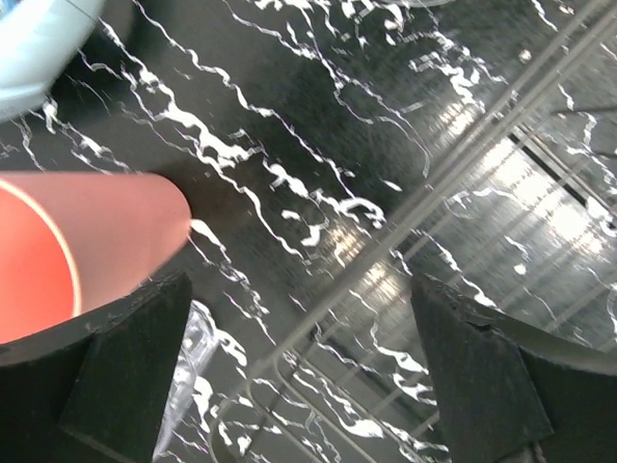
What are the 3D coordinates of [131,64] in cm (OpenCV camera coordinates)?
(-11.8, -11.1, 26.6)

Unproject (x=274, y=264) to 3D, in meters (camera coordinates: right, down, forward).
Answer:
(-0.023, 0.023, 0.282)

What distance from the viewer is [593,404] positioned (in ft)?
0.191

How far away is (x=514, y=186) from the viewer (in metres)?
0.242

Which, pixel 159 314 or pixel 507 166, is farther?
pixel 507 166

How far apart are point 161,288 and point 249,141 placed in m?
0.160

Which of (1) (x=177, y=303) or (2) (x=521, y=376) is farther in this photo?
(1) (x=177, y=303)

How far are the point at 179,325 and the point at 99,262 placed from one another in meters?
0.063

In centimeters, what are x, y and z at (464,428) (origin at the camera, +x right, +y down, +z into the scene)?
(4.0, 5.0, 10.3)

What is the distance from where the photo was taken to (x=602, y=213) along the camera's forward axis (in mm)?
236

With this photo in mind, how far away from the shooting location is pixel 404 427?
0.295 m

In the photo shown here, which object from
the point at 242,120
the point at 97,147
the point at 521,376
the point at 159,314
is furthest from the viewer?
the point at 97,147

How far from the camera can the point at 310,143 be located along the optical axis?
0.258m

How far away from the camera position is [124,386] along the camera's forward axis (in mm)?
96

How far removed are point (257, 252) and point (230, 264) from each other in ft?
0.074

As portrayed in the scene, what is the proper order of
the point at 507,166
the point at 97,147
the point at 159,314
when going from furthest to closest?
the point at 97,147
the point at 507,166
the point at 159,314

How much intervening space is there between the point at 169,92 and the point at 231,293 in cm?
14.4

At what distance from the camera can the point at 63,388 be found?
7.2 cm

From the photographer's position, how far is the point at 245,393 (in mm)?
313

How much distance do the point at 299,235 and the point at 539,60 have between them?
17.4 cm

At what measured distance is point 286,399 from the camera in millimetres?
308

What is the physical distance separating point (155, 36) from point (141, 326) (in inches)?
8.74
